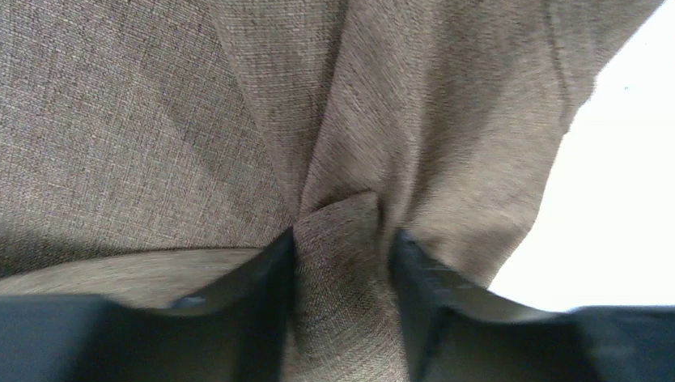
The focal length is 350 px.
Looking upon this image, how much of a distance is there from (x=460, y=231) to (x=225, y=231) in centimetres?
9.9

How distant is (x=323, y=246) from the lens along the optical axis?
12.5 cm

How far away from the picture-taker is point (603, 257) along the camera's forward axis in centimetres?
19.0

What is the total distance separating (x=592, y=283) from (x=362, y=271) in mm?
158

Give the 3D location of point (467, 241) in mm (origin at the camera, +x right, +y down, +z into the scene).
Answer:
(56, 22, 150)

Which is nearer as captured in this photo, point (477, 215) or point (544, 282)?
point (477, 215)

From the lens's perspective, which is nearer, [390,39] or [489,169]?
[390,39]

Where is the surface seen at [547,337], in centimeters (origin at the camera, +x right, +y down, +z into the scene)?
(2.4, 1.7, 3.9)

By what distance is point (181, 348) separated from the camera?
0.048 metres

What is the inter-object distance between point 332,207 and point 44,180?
0.347ft

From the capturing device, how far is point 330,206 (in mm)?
127

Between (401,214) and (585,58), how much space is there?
88 mm

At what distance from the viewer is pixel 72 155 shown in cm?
12.6

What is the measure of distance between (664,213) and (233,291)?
225 mm

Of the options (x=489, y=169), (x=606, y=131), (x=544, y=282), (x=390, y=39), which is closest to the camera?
(x=390, y=39)

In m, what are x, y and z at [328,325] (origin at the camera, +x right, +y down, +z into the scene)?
(-0.003, 0.048, 0.125)

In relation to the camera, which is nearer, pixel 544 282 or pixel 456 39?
pixel 456 39

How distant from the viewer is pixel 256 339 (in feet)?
0.249

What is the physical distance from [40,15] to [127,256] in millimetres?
88

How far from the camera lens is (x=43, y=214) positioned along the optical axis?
13.3 centimetres

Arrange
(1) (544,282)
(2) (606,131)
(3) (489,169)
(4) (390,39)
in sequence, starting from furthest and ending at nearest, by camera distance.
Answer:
(1) (544,282)
(2) (606,131)
(3) (489,169)
(4) (390,39)

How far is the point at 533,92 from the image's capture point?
125 millimetres

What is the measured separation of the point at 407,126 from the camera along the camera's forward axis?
11.9 cm
